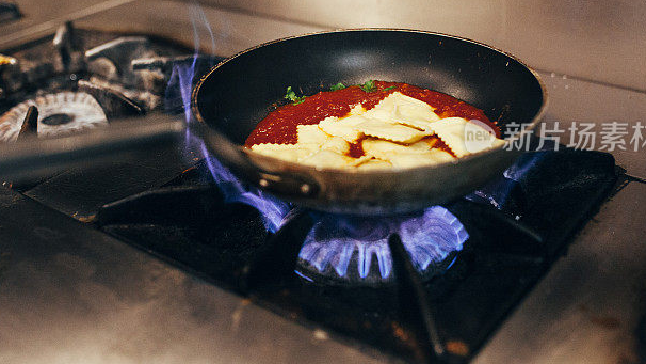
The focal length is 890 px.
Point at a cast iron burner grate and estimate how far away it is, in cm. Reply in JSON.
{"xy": [404, 302], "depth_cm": 59.1}
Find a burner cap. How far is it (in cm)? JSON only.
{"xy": [50, 115], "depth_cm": 85.4}
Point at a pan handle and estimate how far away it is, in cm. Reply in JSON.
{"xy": [50, 151], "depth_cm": 54.4}
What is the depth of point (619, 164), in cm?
72.5
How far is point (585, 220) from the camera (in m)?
0.66
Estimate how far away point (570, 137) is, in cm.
76.0
